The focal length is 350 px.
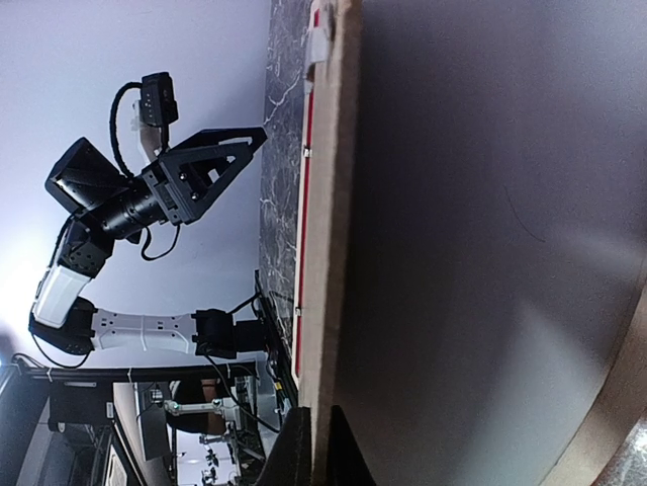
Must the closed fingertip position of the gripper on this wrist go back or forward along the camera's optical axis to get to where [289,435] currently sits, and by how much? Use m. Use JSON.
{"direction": "back", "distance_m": 0.019}

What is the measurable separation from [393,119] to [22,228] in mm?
866

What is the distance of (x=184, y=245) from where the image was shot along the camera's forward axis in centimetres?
76.6

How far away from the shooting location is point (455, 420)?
158 millimetres

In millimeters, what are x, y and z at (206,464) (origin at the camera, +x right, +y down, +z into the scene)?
(-1247, 2546, 3325)

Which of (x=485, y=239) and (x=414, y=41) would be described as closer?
(x=485, y=239)

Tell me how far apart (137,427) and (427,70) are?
123.3 cm

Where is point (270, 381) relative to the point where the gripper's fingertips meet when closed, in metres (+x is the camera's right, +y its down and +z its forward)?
(-0.092, 0.233, 0.586)

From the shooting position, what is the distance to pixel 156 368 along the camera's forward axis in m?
0.841

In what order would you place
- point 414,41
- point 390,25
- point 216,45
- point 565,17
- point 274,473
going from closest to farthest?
point 274,473 → point 565,17 → point 414,41 → point 390,25 → point 216,45

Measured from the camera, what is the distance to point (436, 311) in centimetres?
17.8

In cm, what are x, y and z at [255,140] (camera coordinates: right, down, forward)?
(-6.3, -11.1, 35.7)

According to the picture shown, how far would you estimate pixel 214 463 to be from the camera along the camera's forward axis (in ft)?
10.994

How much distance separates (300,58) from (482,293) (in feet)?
1.272

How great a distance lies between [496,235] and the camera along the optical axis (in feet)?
0.443

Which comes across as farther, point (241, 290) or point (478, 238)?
point (241, 290)

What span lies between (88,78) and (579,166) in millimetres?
833

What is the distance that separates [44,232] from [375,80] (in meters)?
0.812

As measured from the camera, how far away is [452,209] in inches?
6.42

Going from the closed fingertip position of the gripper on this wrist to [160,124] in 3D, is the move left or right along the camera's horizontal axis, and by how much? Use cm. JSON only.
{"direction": "left", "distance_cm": 14.9}

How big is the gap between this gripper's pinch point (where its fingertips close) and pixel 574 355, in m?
0.093

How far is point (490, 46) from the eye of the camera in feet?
0.407

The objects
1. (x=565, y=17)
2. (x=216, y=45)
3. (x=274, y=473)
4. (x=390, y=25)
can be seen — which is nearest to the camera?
(x=274, y=473)

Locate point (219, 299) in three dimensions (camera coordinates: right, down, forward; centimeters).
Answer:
(-23.5, 13.7, 83.2)

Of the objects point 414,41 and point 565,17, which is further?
point 414,41

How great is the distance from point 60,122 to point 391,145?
75.0 cm

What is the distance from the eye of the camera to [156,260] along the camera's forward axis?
0.758 metres
